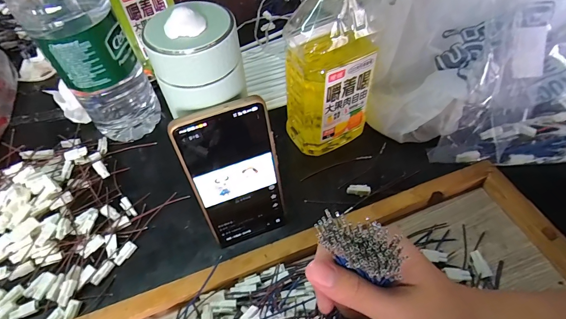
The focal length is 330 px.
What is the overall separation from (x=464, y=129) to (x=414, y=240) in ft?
0.53

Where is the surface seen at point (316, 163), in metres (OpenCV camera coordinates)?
(0.046, 0.005, 0.459)

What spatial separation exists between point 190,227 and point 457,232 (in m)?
0.29

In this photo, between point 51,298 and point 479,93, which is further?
point 479,93

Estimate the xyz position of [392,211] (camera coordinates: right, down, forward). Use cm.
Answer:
(11.8, 5.6, 36.0)

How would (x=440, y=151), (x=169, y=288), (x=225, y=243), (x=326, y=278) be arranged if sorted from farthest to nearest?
1. (x=440, y=151)
2. (x=225, y=243)
3. (x=169, y=288)
4. (x=326, y=278)

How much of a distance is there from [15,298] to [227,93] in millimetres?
312

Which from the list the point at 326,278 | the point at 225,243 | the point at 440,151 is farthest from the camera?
the point at 440,151

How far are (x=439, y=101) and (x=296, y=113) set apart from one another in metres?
0.17

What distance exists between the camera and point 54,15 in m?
0.33

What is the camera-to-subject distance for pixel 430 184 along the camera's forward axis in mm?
375

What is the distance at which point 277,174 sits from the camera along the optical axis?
318 mm

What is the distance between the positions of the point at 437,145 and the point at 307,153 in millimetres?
163

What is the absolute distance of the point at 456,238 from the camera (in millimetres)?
356

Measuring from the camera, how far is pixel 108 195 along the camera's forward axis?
40.0cm

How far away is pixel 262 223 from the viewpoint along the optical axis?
363 mm

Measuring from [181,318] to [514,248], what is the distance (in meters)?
0.34

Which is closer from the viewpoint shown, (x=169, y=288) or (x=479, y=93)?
(x=169, y=288)

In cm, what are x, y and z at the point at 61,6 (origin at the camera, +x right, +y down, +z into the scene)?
(-22.4, -15.5, 32.7)

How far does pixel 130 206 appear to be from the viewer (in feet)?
1.28

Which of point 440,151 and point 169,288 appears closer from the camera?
point 169,288

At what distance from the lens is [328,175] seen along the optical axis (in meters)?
0.43

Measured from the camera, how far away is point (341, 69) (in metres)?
0.33
